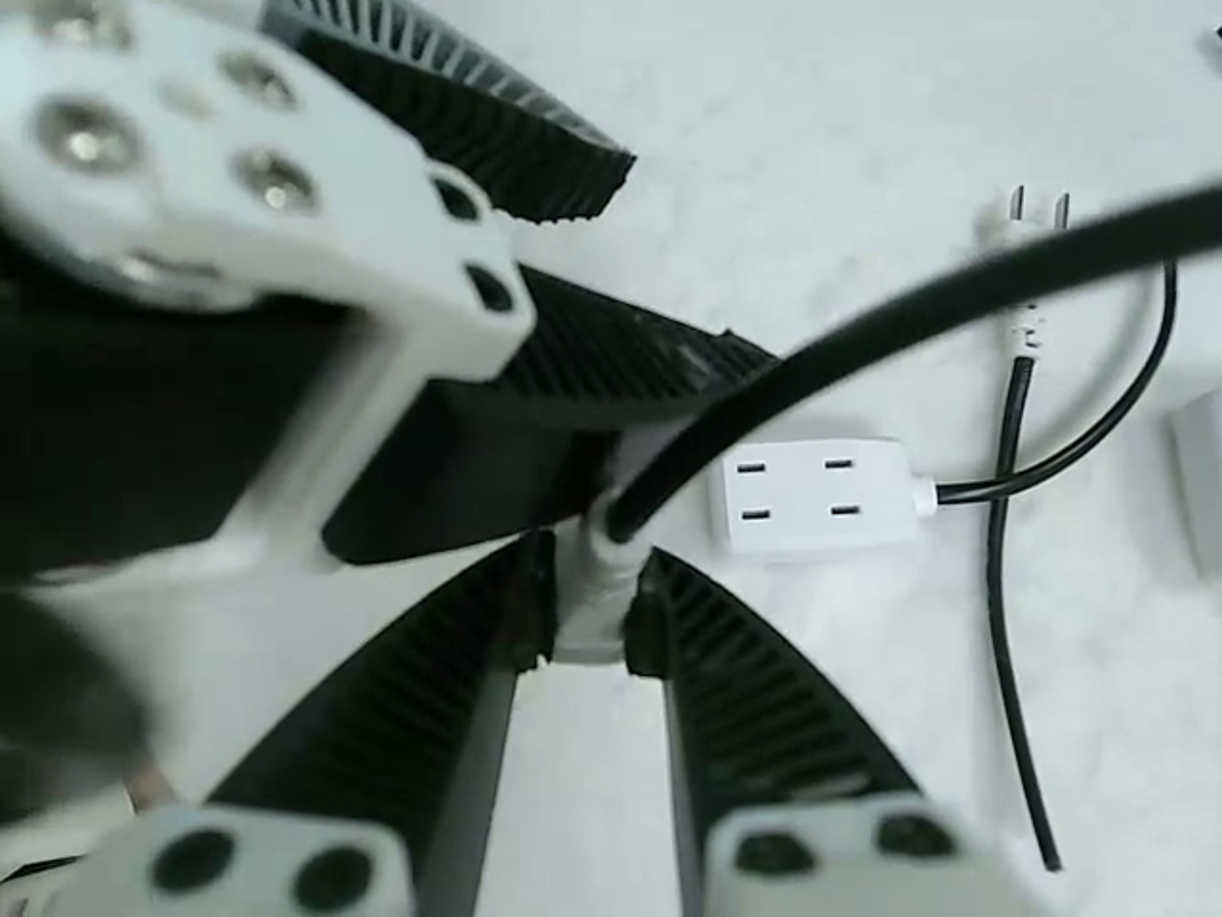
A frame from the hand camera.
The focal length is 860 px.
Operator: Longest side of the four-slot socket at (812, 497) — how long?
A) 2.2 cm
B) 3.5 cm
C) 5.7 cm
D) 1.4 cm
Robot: C
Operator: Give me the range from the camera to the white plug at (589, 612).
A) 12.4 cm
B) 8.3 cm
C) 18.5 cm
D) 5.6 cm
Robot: A
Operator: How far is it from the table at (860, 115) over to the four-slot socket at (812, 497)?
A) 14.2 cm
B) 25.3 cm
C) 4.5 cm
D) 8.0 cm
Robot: A
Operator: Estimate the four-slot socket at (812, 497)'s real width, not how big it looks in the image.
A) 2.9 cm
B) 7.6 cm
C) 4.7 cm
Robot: A
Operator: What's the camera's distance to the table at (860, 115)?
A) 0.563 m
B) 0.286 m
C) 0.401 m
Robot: B
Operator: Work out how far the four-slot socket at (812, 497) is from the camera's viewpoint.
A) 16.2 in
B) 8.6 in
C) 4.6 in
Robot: B
